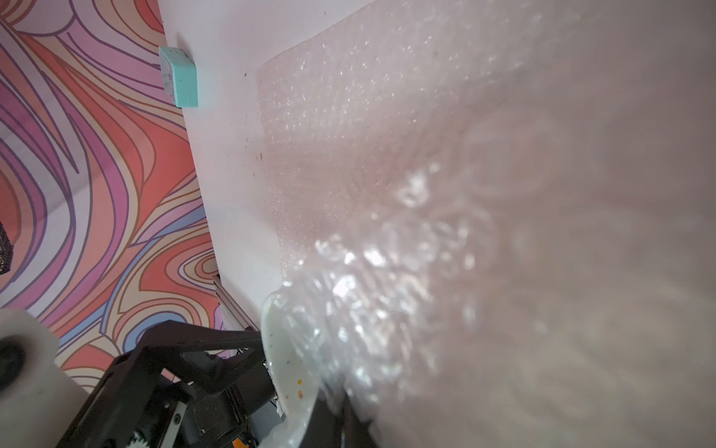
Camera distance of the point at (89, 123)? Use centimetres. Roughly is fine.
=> 44 centimetres.
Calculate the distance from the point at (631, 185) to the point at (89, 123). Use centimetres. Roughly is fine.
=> 67 centimetres.
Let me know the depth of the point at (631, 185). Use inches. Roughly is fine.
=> 3 inches.
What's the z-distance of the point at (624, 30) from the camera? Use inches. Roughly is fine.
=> 3 inches.
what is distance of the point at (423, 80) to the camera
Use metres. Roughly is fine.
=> 0.13 metres.
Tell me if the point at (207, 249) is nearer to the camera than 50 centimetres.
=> No.
